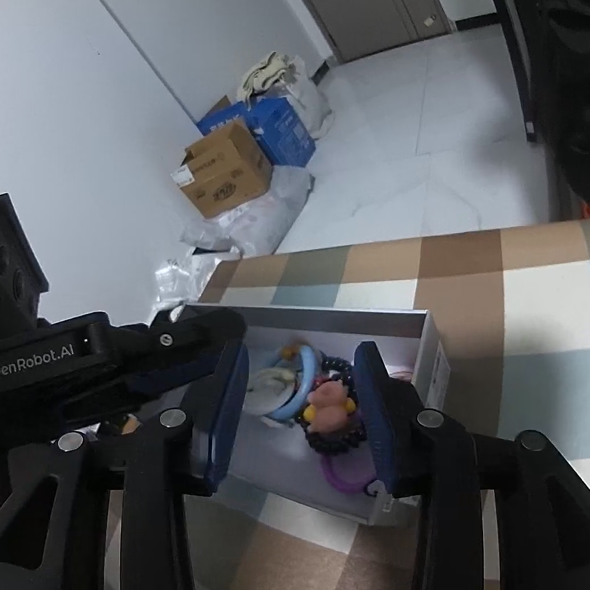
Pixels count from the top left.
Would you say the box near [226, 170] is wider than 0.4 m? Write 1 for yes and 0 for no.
0
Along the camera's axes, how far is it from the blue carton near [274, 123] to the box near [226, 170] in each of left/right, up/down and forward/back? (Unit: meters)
0.132 m to the left; 0.216 m down; 0.162 m back.
